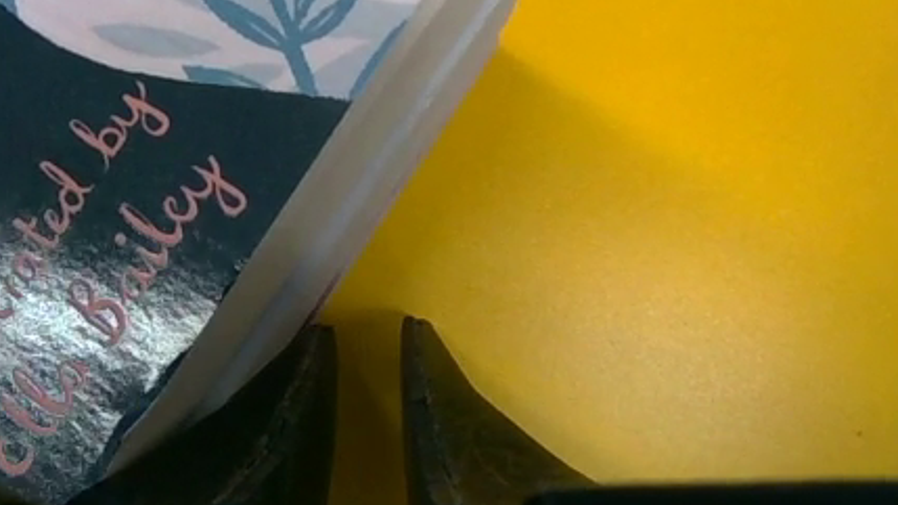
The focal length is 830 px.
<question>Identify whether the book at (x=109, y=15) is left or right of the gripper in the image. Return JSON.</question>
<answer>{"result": "left"}</answer>
